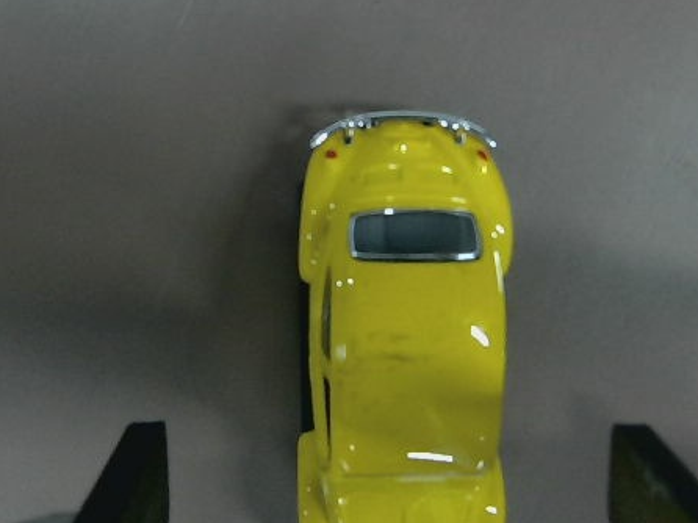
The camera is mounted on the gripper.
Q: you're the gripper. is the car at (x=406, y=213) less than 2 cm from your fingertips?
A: no
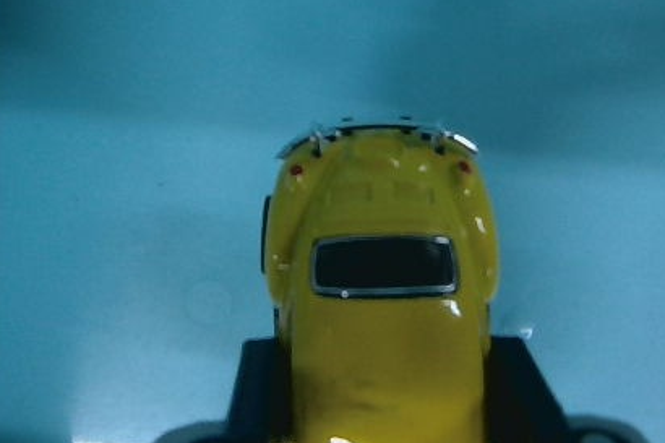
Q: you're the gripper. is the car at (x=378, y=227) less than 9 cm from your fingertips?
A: yes
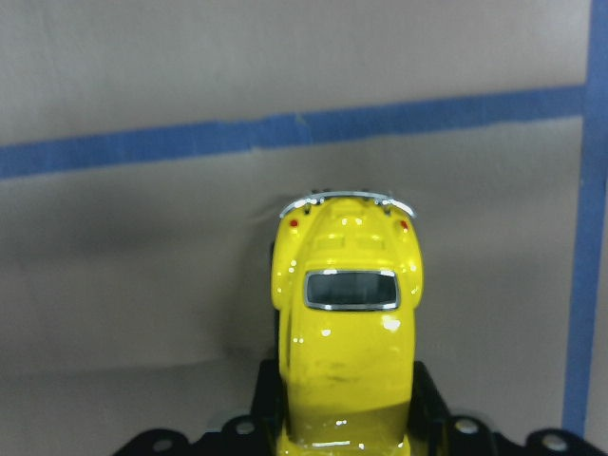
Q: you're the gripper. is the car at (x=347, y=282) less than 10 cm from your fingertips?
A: yes
